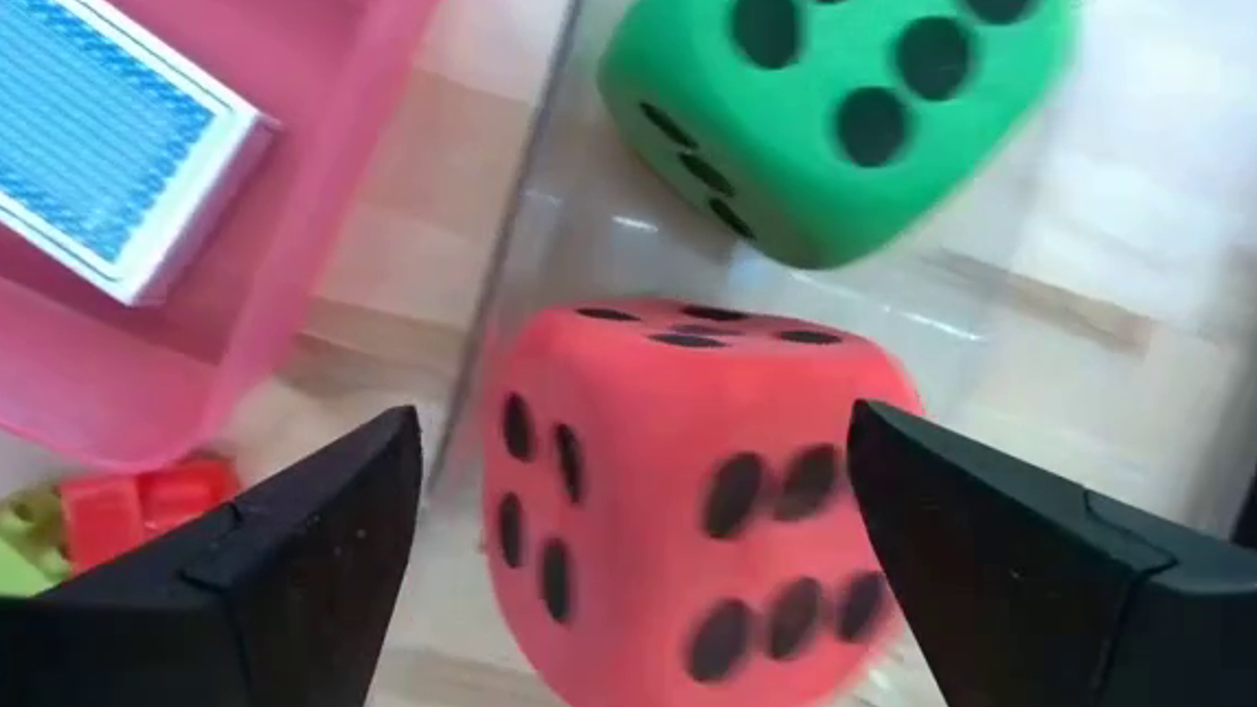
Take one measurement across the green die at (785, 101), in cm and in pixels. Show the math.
Real size ≈ 9.9 cm
Edges: (604, 101), (1043, 101)
Size in the image = 1043 - 604 = 439 px
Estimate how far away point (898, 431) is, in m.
0.09
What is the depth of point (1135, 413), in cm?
24.5
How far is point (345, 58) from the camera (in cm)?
21.6
